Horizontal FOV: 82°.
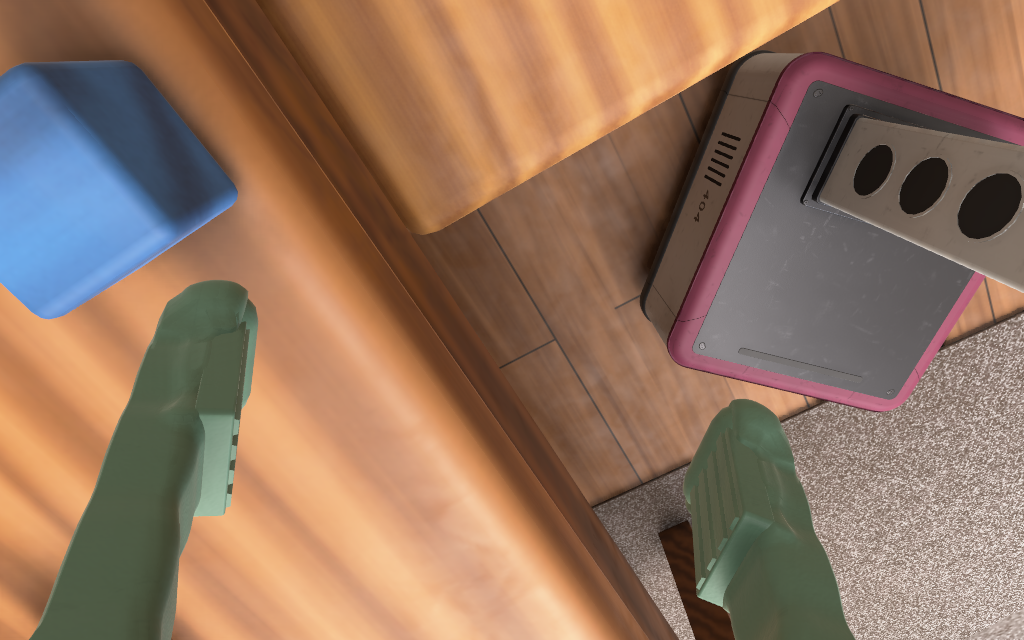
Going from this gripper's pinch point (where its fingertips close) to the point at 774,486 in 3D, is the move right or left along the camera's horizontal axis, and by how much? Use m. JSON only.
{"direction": "right", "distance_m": 0.055}

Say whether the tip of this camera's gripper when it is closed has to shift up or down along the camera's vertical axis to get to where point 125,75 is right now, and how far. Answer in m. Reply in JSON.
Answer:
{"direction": "up", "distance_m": 0.086}

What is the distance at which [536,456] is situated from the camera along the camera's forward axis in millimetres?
384

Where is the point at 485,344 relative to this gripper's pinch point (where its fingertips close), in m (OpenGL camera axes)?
(-0.043, -0.027, -0.938)

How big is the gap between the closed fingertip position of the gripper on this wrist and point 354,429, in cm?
12.0

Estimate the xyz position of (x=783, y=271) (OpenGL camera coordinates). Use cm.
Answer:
(35.6, 6.4, -77.5)

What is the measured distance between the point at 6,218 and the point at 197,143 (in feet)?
0.179

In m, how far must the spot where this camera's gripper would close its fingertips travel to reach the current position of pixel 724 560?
0.058

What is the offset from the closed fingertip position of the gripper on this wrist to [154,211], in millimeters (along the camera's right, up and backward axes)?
(-85, 45, -15)

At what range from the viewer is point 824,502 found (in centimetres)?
124.4

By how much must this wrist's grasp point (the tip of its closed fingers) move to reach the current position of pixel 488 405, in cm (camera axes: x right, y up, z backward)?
(-0.8, -3.2, -20.6)

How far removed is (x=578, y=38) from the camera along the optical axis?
0.434m

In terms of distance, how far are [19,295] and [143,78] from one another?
7.1 centimetres

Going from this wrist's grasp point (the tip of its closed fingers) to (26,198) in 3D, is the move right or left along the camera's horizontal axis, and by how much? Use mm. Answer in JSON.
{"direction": "left", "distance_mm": 114}

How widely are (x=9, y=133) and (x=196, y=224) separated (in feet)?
0.143

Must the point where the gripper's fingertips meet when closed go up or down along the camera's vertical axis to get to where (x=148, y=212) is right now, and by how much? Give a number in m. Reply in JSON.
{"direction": "up", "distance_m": 0.044}

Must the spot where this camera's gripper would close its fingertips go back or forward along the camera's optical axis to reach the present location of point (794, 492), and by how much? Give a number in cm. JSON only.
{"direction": "back", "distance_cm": 2.0}

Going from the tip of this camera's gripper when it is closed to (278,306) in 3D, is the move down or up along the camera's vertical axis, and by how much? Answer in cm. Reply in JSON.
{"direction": "up", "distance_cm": 2.2}

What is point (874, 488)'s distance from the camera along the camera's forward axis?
1.234 meters

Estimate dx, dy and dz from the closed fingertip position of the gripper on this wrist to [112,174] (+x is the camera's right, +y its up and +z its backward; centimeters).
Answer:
(-9.2, 5.3, -1.0)
